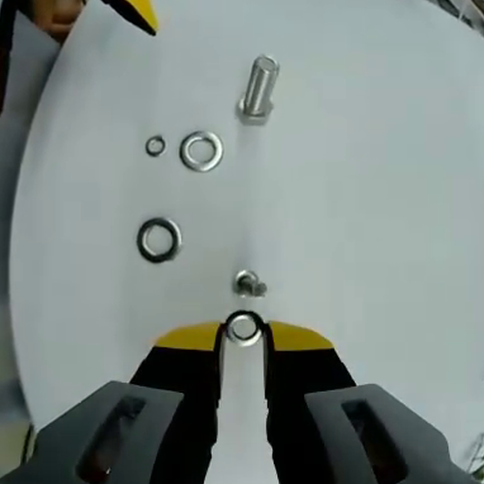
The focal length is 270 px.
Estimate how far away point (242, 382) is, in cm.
18.6
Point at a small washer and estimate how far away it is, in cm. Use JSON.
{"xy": [202, 136], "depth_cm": 22.8}
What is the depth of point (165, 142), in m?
0.23
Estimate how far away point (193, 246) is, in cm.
20.8
